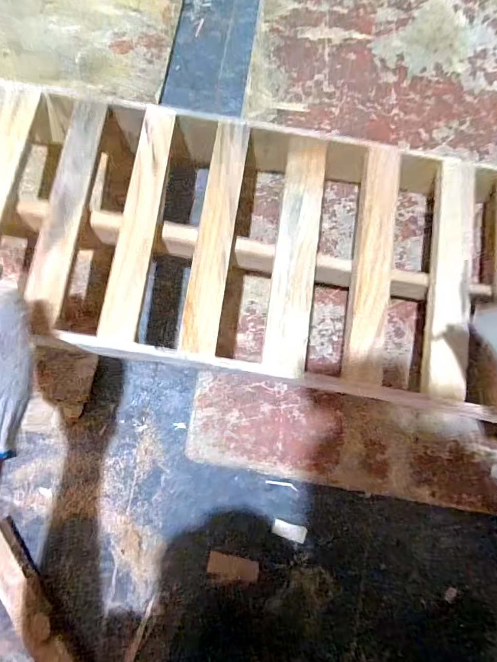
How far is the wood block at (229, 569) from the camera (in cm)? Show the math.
Endpoints: (206, 564), (258, 576)
Actual size ≈ 6.5 cm
Size in pixels = √((258 - 206)² + (576 - 564)²) = 53 px
Focal length ≈ 380 px
Depth = focal length × actual size / size in pixels = 380 × 6.5 / 53 = 46.6 cm
